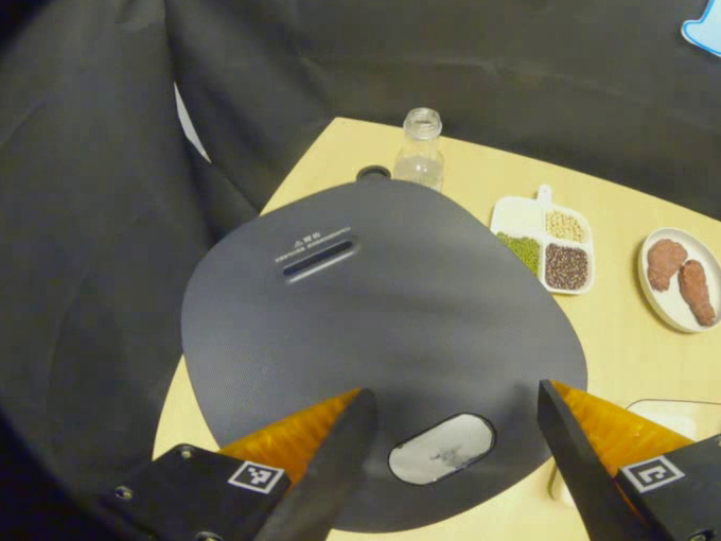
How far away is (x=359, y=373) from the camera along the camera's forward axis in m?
0.195

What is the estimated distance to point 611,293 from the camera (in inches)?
16.17

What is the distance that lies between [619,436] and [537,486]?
0.332 metres

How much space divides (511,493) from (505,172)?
23.07 inches

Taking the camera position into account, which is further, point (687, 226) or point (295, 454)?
point (687, 226)

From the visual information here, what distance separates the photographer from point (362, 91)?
574 mm

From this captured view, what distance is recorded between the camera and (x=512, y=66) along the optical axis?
425mm

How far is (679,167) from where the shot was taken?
0.436 metres

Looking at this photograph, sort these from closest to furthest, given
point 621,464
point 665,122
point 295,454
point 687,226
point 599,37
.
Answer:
point 621,464, point 295,454, point 599,37, point 665,122, point 687,226

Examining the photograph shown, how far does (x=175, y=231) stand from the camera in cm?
73.4

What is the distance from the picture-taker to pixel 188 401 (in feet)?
1.252

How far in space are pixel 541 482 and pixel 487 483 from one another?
254 mm

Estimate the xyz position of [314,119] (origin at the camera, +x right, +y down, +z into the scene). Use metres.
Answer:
(-0.116, -0.356, 0.656)

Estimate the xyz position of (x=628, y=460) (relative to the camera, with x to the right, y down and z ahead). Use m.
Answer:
(0.074, 0.071, 0.064)

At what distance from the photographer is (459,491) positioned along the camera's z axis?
147 millimetres

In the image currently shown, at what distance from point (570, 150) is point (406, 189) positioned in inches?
19.59

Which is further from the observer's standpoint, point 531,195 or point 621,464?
point 531,195
